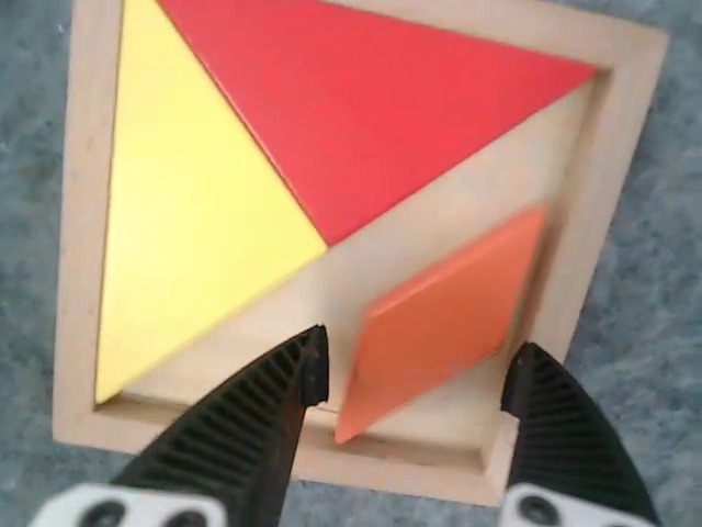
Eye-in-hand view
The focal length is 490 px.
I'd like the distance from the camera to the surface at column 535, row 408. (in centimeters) about 9.6cm
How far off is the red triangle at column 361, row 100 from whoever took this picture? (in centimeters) about 11.0cm
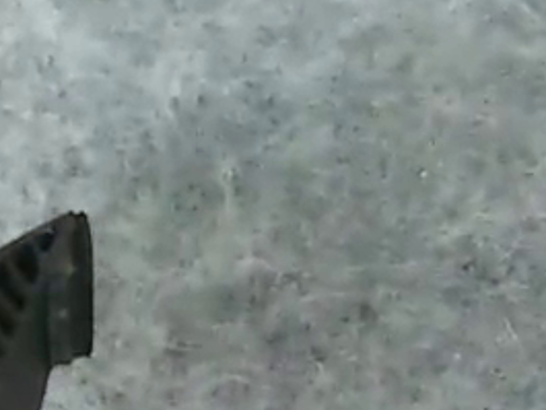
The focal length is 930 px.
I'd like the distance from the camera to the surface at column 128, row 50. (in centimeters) about 13.1cm
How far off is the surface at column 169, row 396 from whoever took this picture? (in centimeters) about 14.5cm
